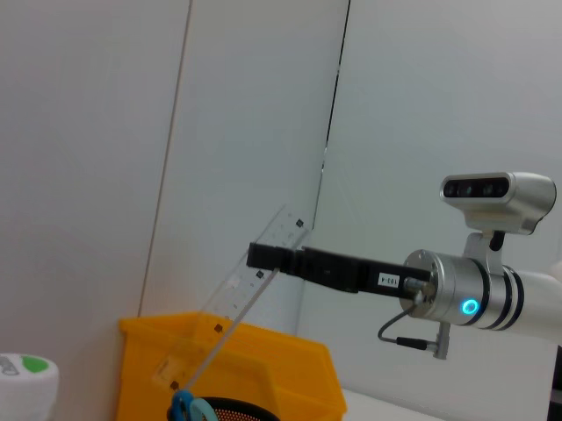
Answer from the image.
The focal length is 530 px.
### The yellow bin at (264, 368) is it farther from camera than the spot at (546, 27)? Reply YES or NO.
NO

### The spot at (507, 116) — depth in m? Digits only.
0.818

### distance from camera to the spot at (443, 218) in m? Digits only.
0.848

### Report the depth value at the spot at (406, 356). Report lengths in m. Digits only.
0.858

